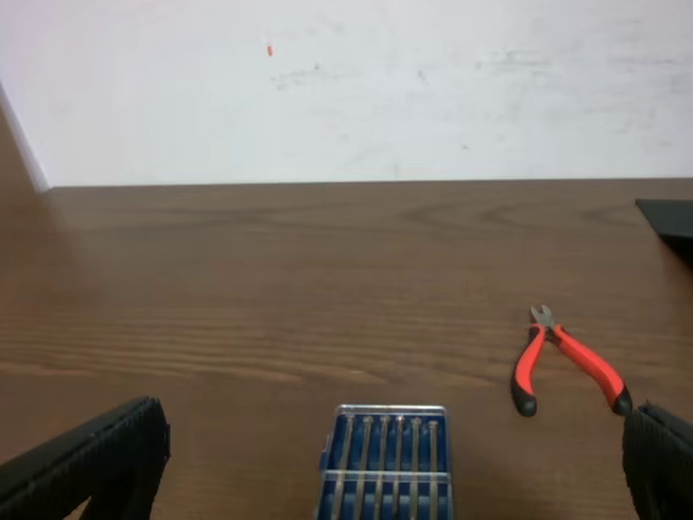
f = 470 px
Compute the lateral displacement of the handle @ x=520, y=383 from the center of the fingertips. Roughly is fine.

0.08 m to the right.

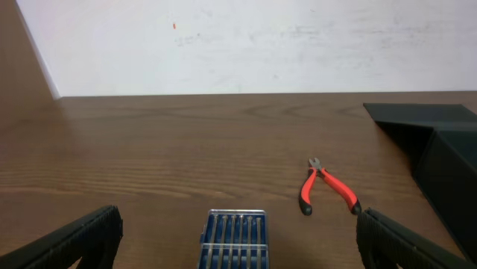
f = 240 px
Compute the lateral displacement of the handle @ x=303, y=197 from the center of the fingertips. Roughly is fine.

0.08 m to the right.

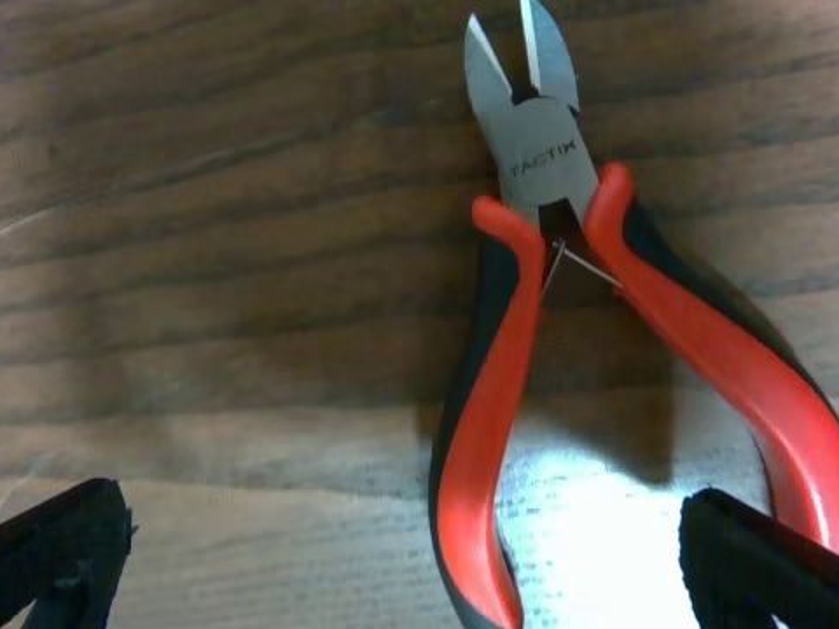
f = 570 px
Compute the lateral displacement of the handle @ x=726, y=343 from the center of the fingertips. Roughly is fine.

0.05 m to the right.

